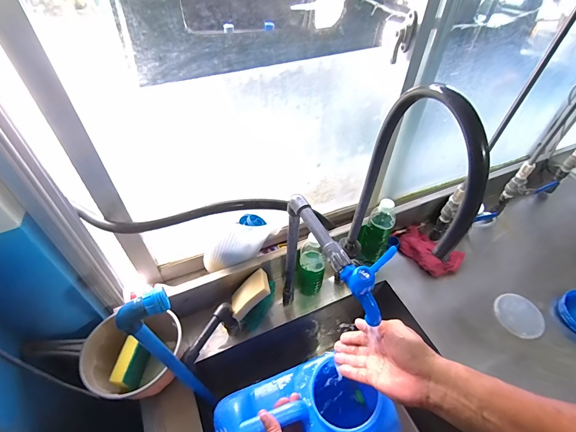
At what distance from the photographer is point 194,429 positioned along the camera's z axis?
592 millimetres

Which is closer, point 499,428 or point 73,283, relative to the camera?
point 499,428

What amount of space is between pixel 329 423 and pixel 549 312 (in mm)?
637

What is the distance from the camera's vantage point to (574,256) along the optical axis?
2.896 ft

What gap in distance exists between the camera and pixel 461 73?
71.7 centimetres

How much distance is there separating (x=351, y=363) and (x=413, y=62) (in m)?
0.581

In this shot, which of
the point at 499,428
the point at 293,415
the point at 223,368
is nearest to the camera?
the point at 499,428

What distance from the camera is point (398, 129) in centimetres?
76.8

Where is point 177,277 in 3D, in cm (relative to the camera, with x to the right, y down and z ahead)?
(-29.4, 16.2, 83.4)

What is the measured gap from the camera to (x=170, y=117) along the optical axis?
0.742 m

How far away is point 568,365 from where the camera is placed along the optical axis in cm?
69.1

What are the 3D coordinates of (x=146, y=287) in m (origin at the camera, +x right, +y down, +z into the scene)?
(-0.353, 0.179, 0.782)

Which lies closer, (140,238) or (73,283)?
(73,283)

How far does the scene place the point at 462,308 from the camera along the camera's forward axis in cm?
76.0

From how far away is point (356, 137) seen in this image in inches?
31.15

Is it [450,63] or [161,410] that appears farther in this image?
[450,63]

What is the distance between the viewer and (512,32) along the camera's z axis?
689mm

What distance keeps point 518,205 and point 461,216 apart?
0.942 meters

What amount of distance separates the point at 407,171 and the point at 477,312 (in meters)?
0.408

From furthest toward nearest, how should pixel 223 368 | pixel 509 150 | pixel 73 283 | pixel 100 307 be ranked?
pixel 509 150, pixel 223 368, pixel 100 307, pixel 73 283

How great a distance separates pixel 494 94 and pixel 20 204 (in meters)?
1.024

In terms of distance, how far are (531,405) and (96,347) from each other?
69.0 centimetres

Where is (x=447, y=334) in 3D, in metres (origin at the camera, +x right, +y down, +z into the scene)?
(0.360, 0.267, 0.706)
